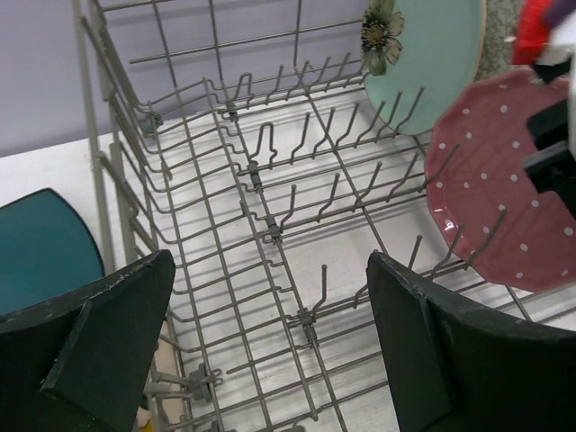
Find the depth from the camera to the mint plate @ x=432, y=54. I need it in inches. Approximately 15.0 in
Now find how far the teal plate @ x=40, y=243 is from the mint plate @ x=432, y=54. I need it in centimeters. Approximately 48.5 cm
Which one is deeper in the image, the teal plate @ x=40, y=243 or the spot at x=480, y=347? The teal plate @ x=40, y=243
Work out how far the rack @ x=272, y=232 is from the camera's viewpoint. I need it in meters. Approximately 0.405 m
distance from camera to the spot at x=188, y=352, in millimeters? Approximately 356 mm
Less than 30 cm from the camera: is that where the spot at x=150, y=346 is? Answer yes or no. Yes
